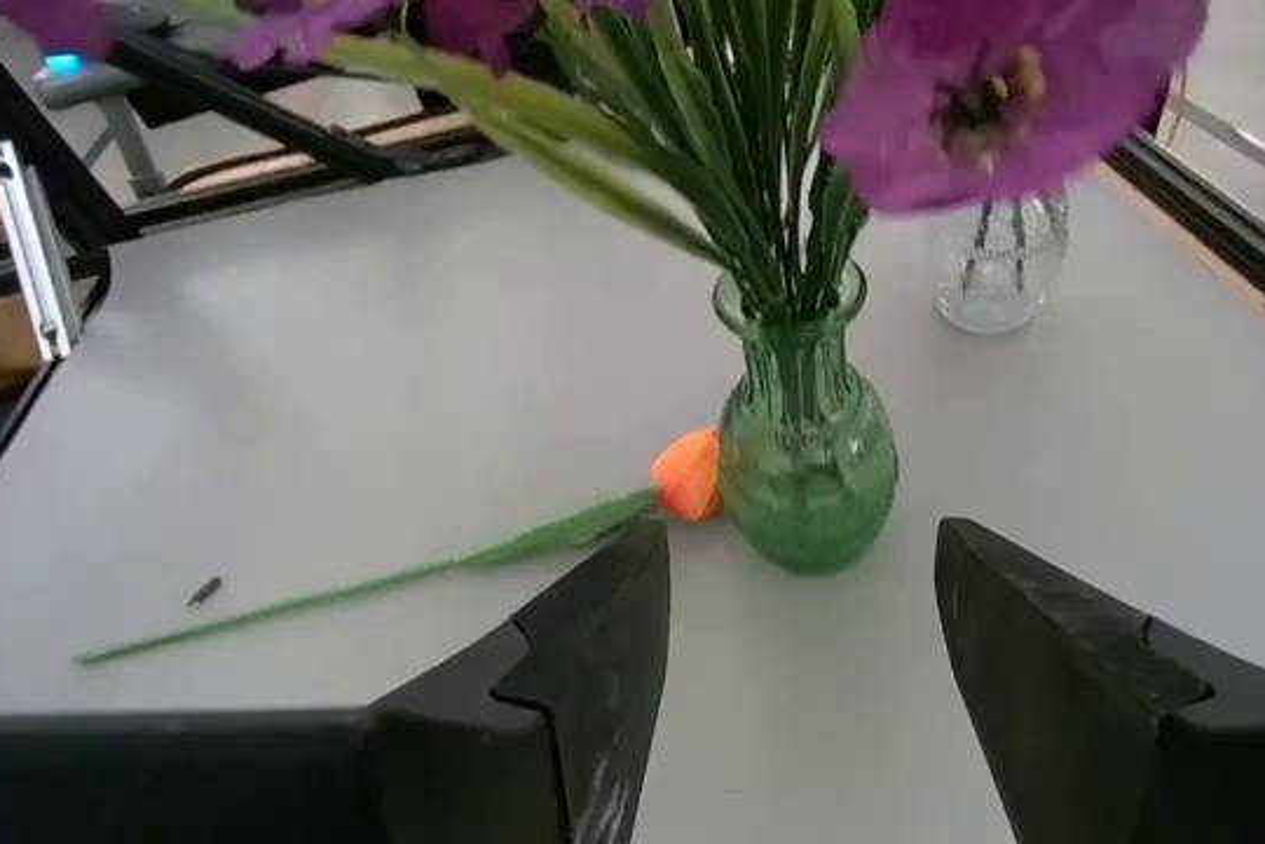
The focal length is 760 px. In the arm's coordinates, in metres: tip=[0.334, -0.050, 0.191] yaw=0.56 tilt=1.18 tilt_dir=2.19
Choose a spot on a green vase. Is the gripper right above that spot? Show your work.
Green vase: pixel (799, 479)
Spot straight below the gripper: below the picture
Gap right in the picture ~ -0.005 m
Gap up in the picture ~ 0.124 m
Picture right, in the arm's axes = (cos(yaw), sin(yaw)) = (cos(0.56), sin(0.56)) = (0.847, 0.531)
Picture up, in the arm's axes = (-sin(yaw), cos(yaw)) = (-0.531, 0.847)
Move = gap right * picture right + gap up * picture up = -0.005 * (0.847, 0.531) + 0.124 * (-0.531, 0.847) = (-0.070, 0.102) m
Target = tip + move = (0.334, -0.050) + (-0.070, 0.102) = (0.264, 0.052) m
Length of the move = sqrt((-0.070)**2 + 0.102**2) = 0.124 m
Lined up (within 0.02 m)? 0.124 >= 0.02, so no
